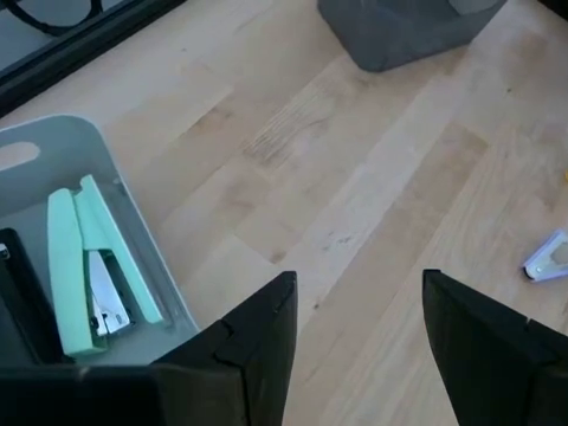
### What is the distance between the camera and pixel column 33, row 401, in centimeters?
3.9 centimeters

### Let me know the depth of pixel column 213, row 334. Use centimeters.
7.0 centimeters

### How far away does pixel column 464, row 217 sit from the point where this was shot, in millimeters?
354 millimeters

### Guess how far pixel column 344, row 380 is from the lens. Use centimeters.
28.6 centimeters

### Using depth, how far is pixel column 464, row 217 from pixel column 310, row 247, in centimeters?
15.6 centimeters

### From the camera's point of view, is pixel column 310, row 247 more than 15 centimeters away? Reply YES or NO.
YES

